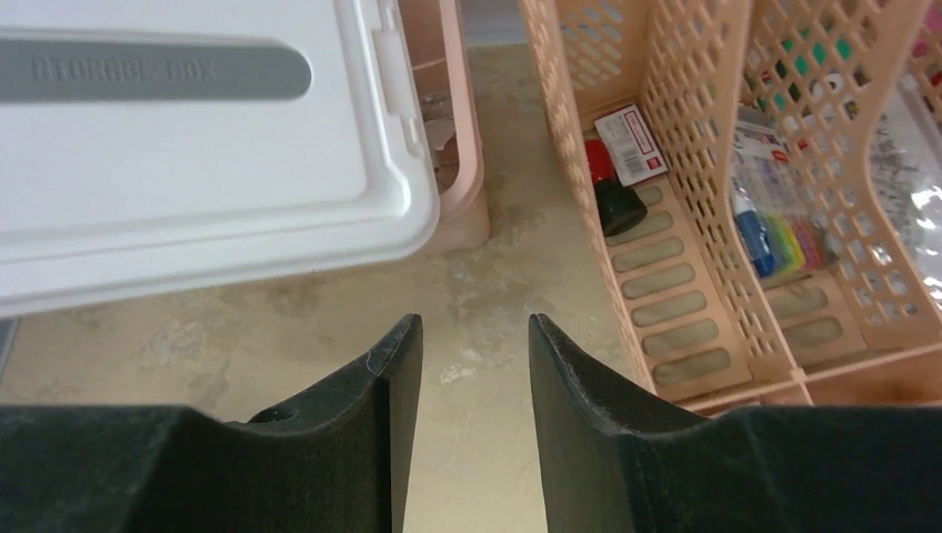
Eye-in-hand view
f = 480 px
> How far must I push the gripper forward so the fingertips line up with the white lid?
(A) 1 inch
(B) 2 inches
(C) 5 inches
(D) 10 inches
C
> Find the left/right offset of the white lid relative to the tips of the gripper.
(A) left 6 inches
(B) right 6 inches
A
